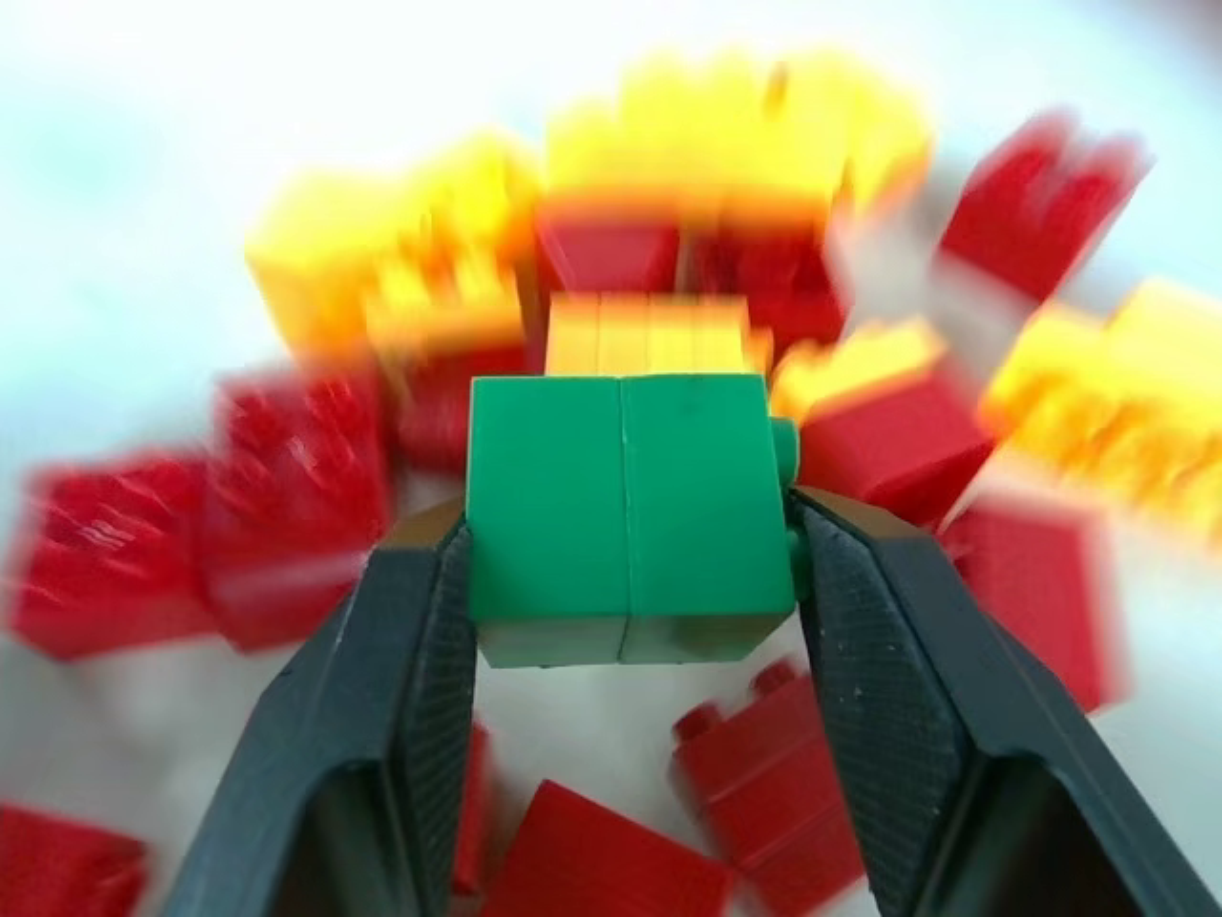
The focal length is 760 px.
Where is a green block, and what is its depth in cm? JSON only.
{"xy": [545, 469], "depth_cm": 9.2}
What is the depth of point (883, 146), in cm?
19.2
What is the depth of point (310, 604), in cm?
12.5
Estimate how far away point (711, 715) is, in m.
0.115
